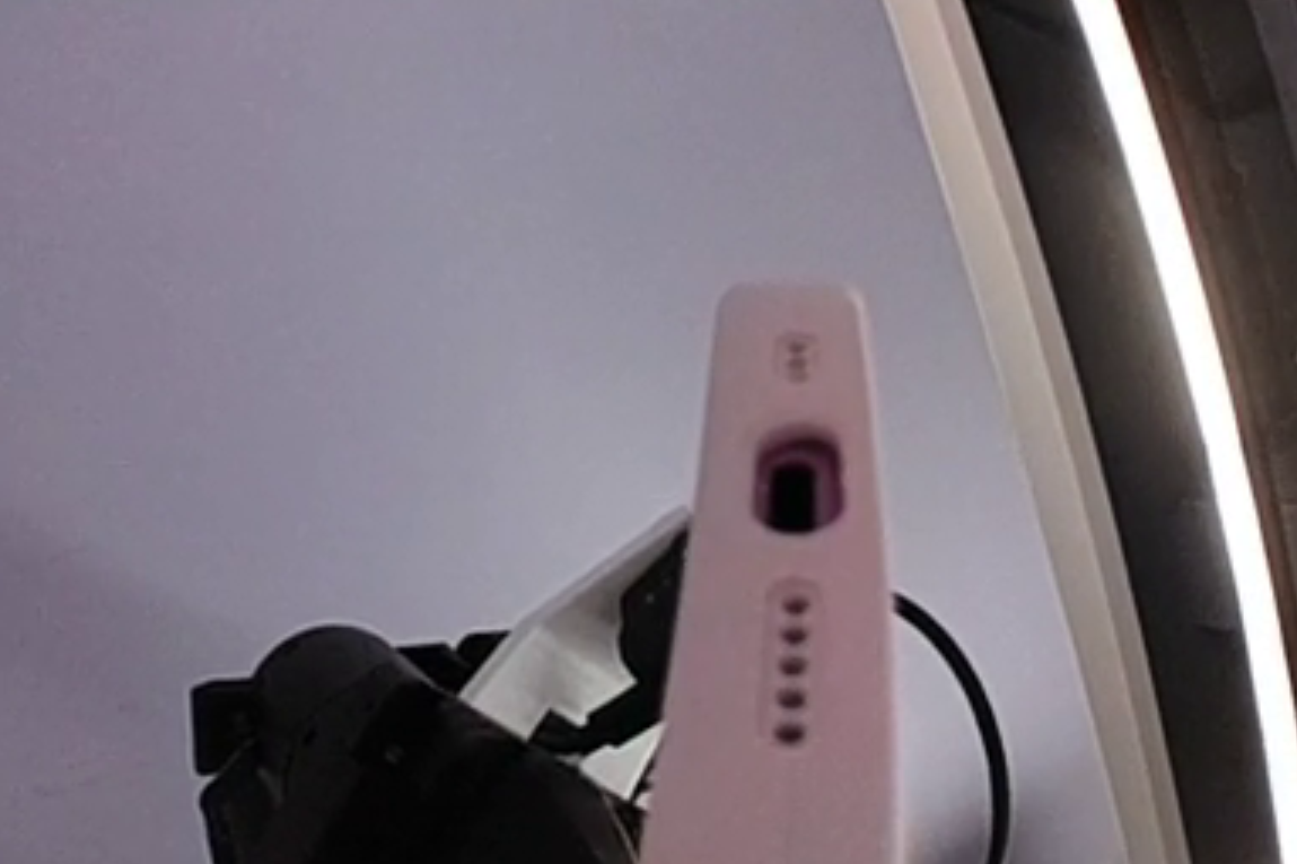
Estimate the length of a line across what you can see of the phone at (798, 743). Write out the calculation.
Actual size: about 1.4 cm
Edges: (662, 743), (895, 743)
Size in the image = 895 - 662 = 233 px
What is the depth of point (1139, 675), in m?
2.817
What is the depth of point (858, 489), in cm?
8.2
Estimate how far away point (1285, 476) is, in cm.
264.9
